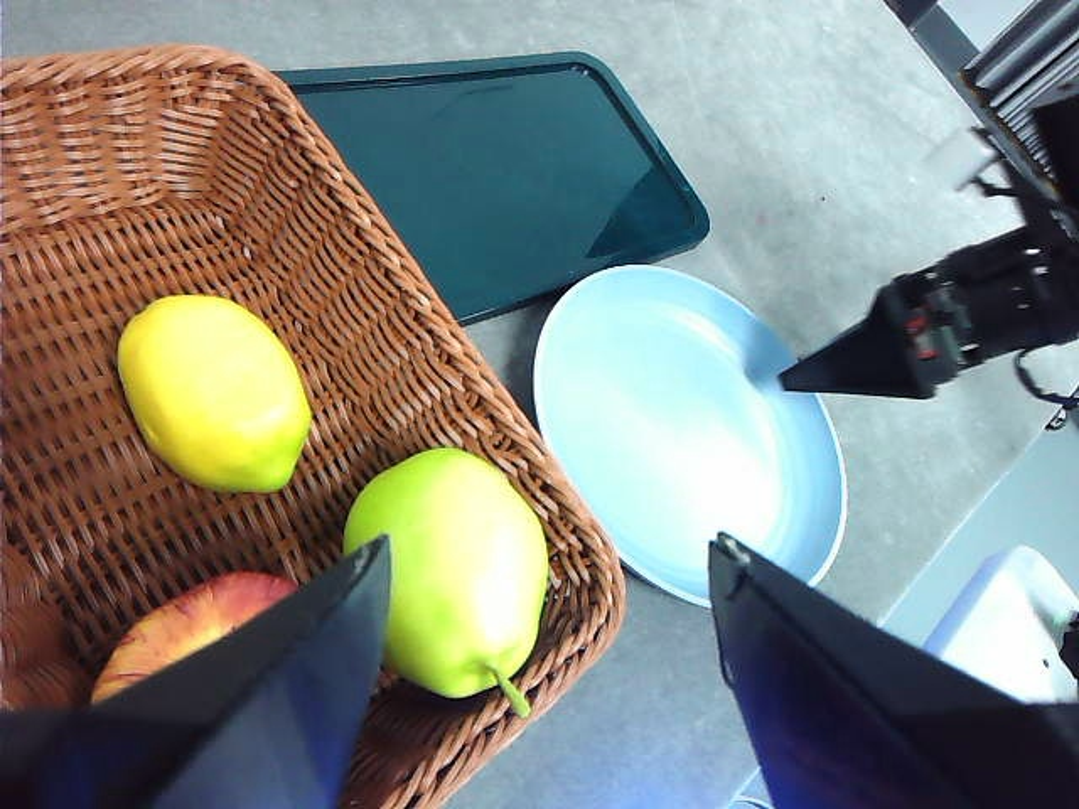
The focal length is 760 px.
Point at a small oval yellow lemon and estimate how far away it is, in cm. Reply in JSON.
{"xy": [214, 390], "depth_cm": 25.5}
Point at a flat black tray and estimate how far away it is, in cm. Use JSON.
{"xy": [489, 171], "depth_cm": 44.7}
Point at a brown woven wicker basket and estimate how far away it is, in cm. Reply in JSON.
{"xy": [204, 152], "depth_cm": 33.7}
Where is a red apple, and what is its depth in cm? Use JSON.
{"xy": [186, 627], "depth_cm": 21.5}
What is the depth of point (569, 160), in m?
0.485
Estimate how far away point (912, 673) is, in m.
0.072
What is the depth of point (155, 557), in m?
0.275
